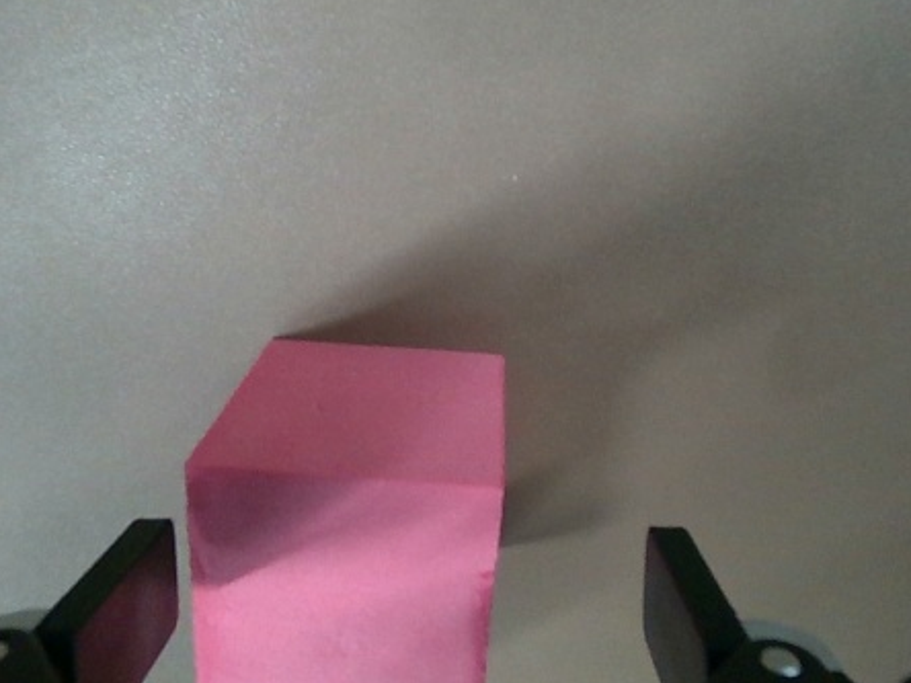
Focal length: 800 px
> right of the claw: the crimson block at (x=349, y=534)? (yes/no)
no
> The crimson block at (x=349, y=534) is how far from the camera? [inches] Say it as you would aloud.
six inches
